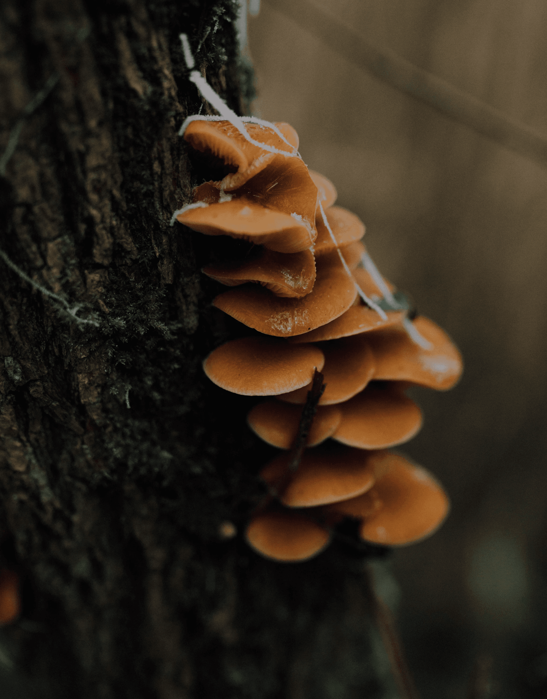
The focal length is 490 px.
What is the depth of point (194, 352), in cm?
16.0
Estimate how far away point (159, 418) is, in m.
0.165
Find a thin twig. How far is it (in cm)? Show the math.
Location: (306, 419)
Endpoints: (291, 472), (320, 372)
Size in the image = √((320 − 291)² + (472 − 372)²) = 104 px
Physical size ≈ 3.2 cm
Distance = focal length × physical size ÷ size in the image = 490 × 3.2 ÷ 104 = 15.1 cm
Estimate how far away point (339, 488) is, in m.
0.164
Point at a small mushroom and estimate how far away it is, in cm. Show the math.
Location: (291, 309)
Endpoints: (217, 307), (355, 295)
Size in the image = √((355 − 217)² + (307 − 295)²) = 139 px
Physical size ≈ 4.0 cm
Distance = focal length × physical size ÷ size in the image = 490 × 4.0 ÷ 139 = 14.1 cm
